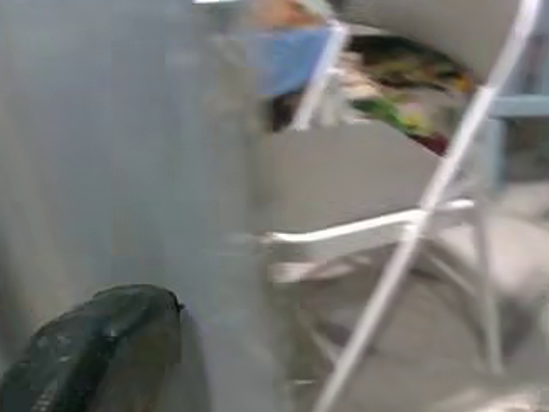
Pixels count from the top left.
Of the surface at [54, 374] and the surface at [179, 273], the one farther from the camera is the surface at [179, 273].
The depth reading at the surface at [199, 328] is 4.2 inches.
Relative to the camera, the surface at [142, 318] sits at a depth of 3.6 inches.
